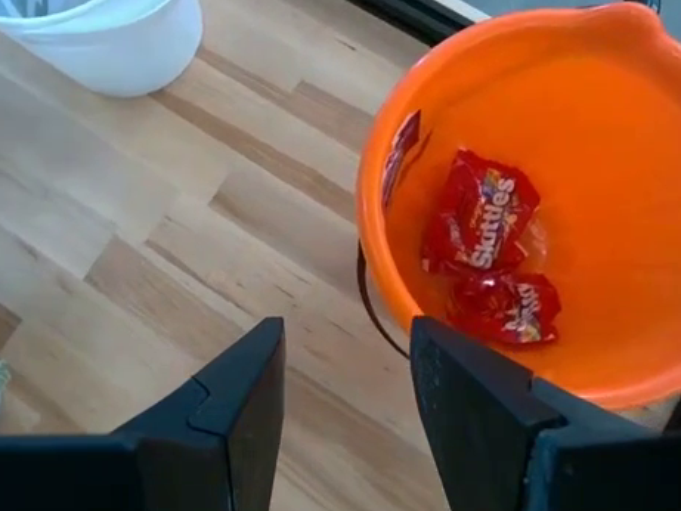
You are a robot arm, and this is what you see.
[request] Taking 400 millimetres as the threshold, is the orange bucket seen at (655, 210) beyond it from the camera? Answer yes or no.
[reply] no
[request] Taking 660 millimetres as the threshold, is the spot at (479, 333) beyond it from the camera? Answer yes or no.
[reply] no
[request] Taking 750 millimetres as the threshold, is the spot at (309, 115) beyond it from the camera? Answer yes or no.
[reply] no
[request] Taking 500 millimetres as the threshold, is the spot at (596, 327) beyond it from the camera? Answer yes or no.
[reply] no
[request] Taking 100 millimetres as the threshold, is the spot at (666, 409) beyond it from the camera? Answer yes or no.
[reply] yes
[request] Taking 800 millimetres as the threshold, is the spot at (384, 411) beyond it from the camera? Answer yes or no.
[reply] no
